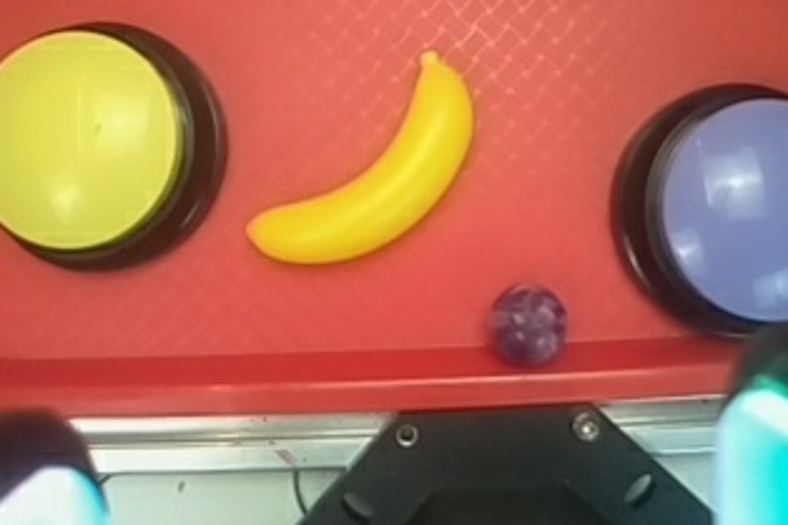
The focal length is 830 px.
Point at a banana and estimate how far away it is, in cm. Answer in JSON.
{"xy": [372, 184], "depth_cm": 27.9}
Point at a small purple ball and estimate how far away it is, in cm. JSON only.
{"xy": [530, 320], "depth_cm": 27.5}
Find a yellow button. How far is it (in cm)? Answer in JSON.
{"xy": [76, 144], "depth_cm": 25.8}
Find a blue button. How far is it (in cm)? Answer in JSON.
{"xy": [756, 209], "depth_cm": 25.7}
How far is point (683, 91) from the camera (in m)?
0.297
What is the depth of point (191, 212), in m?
0.281
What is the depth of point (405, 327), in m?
0.289
